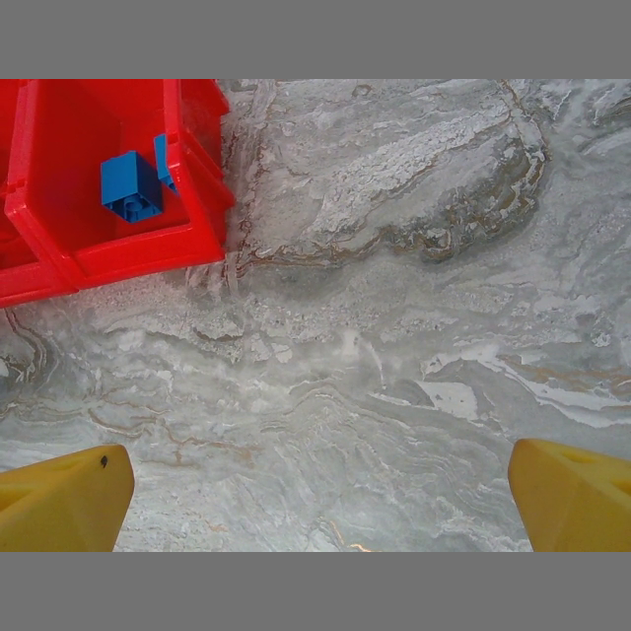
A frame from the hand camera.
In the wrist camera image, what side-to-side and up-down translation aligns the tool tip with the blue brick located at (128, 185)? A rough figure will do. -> 6 inches to the left; 2 inches up
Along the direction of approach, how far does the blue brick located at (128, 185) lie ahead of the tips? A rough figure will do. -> approximately 9 inches
